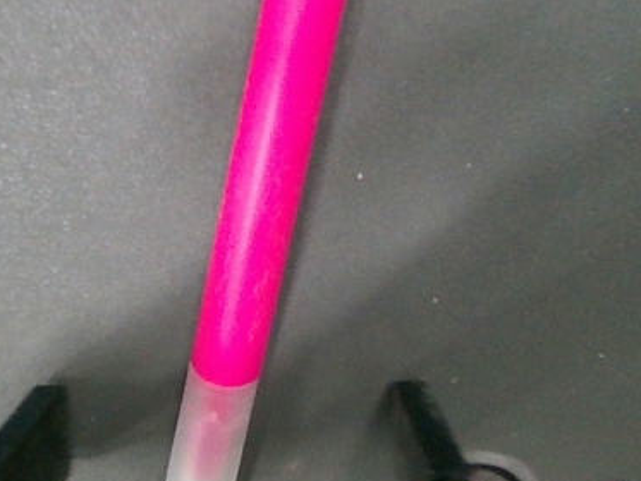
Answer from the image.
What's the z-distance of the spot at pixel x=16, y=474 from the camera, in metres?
I'd say 0.125 metres.
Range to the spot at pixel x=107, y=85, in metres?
That's 0.137 metres.
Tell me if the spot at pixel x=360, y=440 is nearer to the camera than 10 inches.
yes
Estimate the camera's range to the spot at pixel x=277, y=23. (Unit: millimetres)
It's 127 millimetres away.
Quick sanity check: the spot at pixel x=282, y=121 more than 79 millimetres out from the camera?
yes
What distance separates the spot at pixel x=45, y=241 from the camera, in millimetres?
Around 145 millimetres.
